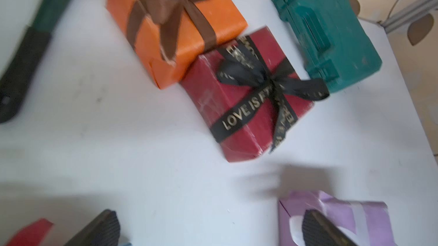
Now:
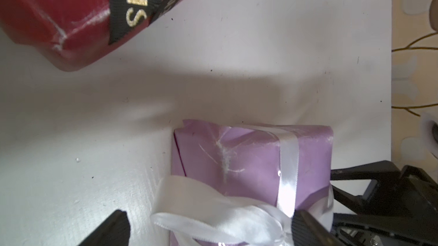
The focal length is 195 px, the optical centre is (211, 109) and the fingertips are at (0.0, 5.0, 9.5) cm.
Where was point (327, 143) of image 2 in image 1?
[384, 212]
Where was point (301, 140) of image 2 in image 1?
[364, 206]
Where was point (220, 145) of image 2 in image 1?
[320, 201]
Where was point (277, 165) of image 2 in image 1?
[353, 219]
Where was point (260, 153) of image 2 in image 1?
[341, 210]
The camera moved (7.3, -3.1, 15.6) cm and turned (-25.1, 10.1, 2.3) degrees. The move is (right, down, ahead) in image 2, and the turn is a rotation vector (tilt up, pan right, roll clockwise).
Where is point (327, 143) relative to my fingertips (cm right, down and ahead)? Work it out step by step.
In image 1: (384, 212)
Lens distortion: small, but non-square pixels can throw off triangulation
Depth by eye ~ 17.5 cm
Right of the camera ~ 10.4 cm
Down from the camera ~ 2.9 cm
From the fingertips = (right, down, depth) - fingertips = (10.4, 2.9, 17.5) - (0.0, 5.0, 9.5) = (10.4, -2.1, 8.0) cm
Is that point where the fingertips would close? no
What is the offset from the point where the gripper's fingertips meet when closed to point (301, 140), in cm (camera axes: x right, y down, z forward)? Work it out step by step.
In image 1: (364, 206)
Lens distortion: small, but non-square pixels can throw off triangulation
Depth by eye ~ 15.3 cm
Right of the camera = (x - centre x) * depth / focal length = (301 - 211) * 15.3 / 195 = 7.1 cm
Down from the camera = (y - centre y) * depth / focal length = (140 - 109) * 15.3 / 195 = 2.4 cm
From the fingertips = (right, down, depth) - fingertips = (7.1, 2.4, 15.3) - (0.0, 5.0, 9.5) = (7.1, -2.6, 5.8) cm
Is that point where the fingertips would close? no
